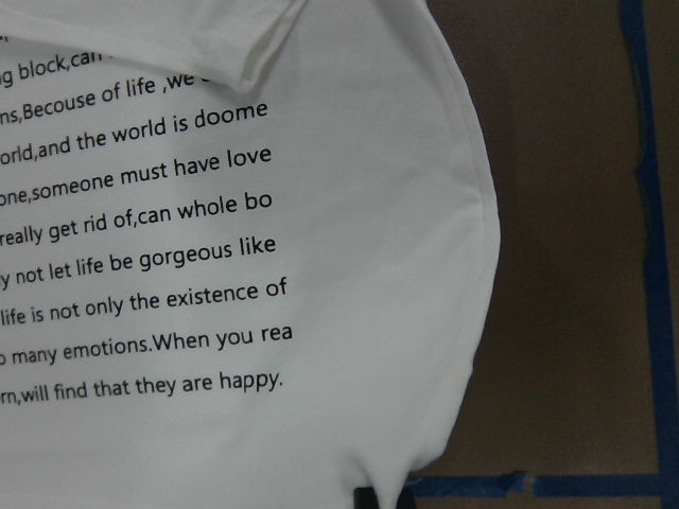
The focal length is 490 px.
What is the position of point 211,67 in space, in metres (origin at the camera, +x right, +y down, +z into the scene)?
(-0.062, -0.089, 0.234)

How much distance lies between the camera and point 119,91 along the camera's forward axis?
0.806 feet

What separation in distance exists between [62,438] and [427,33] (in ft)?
0.91

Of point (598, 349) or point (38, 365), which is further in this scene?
point (38, 365)

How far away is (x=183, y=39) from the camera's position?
0.24 meters

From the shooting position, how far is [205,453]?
24.7cm

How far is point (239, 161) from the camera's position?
0.24 m

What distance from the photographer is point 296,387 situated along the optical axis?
0.24m

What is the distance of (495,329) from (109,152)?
0.21m

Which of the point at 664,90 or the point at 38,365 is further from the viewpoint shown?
the point at 38,365

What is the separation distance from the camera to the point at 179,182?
242mm

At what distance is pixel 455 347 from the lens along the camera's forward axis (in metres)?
0.21

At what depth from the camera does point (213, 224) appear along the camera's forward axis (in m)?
0.24

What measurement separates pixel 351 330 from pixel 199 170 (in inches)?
4.23

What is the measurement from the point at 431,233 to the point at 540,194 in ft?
0.19

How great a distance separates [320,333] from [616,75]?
18.1 centimetres

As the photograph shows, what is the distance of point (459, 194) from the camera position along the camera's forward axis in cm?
22.5

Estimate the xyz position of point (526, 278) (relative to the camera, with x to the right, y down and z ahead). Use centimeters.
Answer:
(9.0, 1.2, 23.7)

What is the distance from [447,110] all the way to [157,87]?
141 millimetres

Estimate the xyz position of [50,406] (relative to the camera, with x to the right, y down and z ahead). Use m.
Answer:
(-0.156, 0.082, 0.262)
